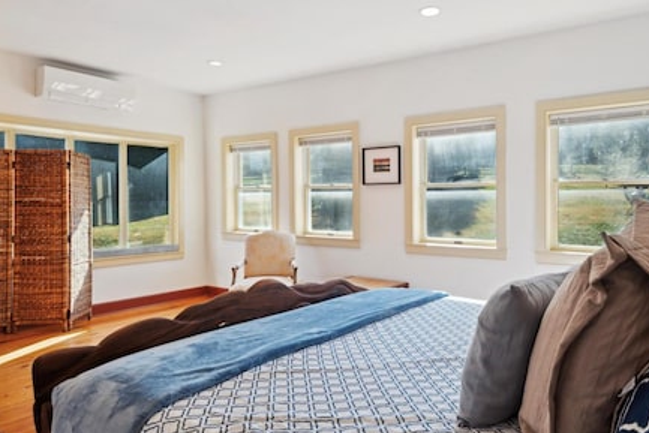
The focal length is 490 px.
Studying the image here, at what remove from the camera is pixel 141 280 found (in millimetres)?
5689

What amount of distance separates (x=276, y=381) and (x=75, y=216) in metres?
4.03

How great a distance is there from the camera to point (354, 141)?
192 inches

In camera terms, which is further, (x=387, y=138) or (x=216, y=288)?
(x=216, y=288)

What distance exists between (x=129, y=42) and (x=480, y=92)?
299 cm

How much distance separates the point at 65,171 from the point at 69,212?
1.25 feet

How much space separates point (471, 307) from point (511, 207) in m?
1.69

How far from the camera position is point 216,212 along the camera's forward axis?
6.26m

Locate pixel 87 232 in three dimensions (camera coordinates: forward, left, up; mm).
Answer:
(5054, 2349, -160)

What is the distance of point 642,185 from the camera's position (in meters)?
3.39

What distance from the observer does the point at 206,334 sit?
1973mm

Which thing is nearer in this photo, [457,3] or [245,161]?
[457,3]

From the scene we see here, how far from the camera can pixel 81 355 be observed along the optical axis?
70.0 inches

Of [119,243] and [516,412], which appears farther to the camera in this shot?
[119,243]

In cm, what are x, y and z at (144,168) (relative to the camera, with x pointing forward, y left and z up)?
(588, 209, 57)

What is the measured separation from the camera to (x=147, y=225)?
5.91 m

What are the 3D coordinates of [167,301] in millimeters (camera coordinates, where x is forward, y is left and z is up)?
(5886, 1830, -997)

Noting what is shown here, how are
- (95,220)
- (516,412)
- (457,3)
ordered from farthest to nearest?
(95,220) > (457,3) > (516,412)

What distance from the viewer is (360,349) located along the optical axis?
1.88 metres

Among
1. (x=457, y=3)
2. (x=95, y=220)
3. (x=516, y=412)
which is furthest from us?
(x=95, y=220)

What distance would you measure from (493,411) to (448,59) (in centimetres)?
363

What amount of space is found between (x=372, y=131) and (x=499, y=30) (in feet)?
4.96

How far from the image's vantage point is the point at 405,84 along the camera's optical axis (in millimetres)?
4506
